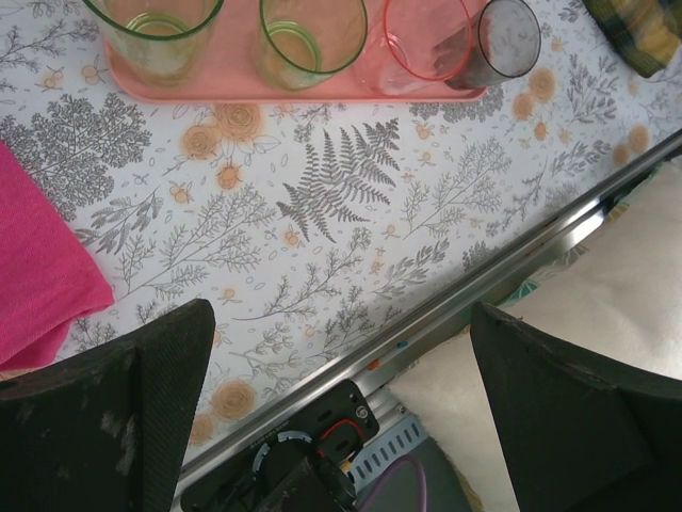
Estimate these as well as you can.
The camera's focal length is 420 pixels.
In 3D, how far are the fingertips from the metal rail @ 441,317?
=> 35.2 centimetres
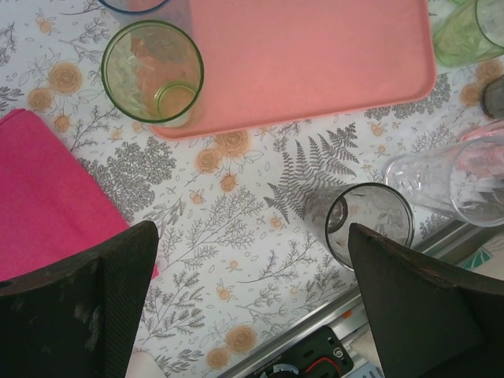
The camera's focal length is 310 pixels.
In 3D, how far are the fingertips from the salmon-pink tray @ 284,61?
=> 31.1 centimetres
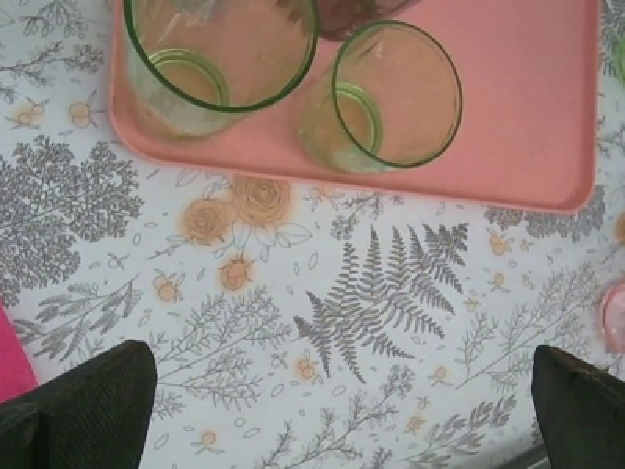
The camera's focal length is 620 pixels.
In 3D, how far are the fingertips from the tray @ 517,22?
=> 43.4 centimetres
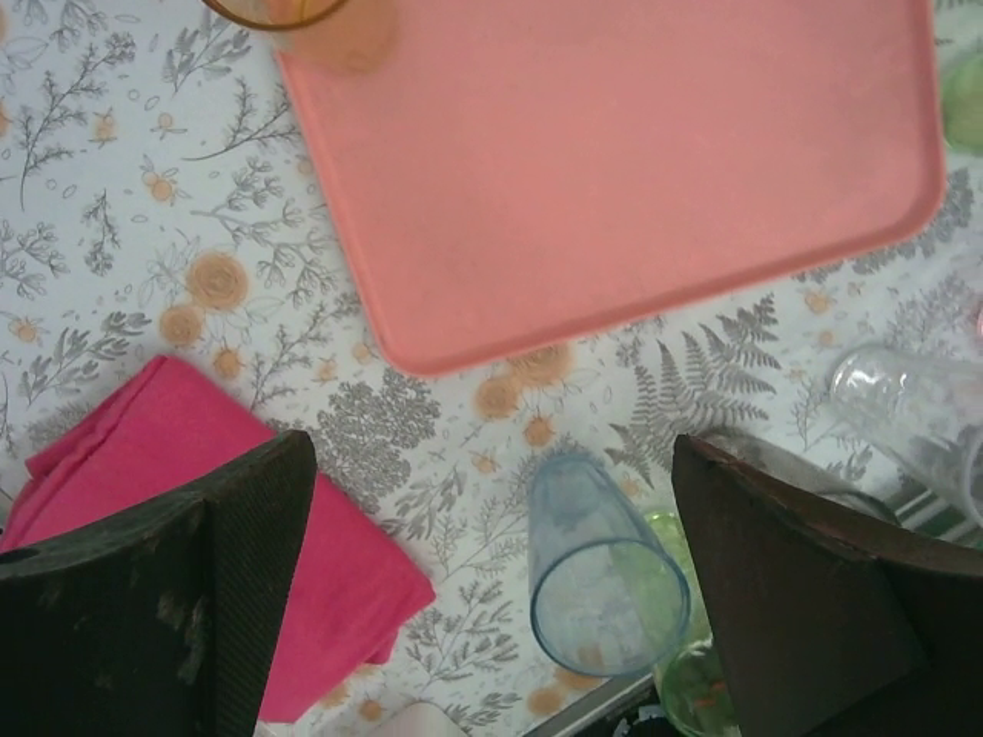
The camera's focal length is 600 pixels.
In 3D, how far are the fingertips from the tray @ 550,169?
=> 27.7 centimetres
